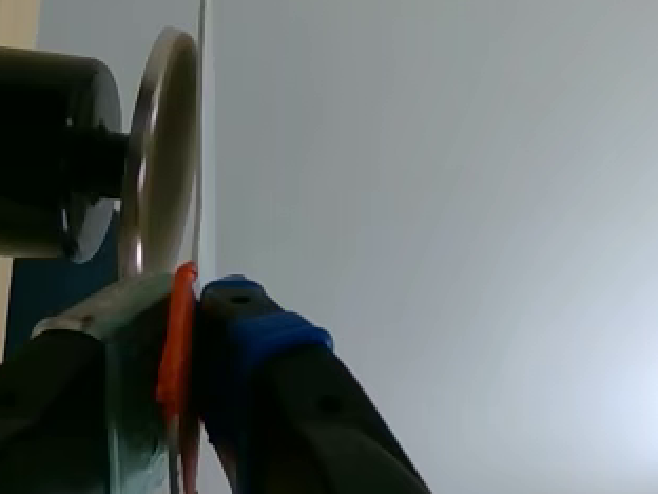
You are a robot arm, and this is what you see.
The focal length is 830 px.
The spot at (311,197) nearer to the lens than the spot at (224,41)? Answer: No
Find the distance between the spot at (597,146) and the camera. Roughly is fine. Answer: 1.3 m
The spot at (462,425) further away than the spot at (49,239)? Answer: Yes
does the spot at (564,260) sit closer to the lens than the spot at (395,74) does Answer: No
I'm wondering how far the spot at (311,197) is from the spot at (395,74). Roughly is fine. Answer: 0.3 m
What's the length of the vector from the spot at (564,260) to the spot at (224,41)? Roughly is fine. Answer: 0.7 m
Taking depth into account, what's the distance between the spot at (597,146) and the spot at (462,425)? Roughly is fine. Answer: 0.9 m
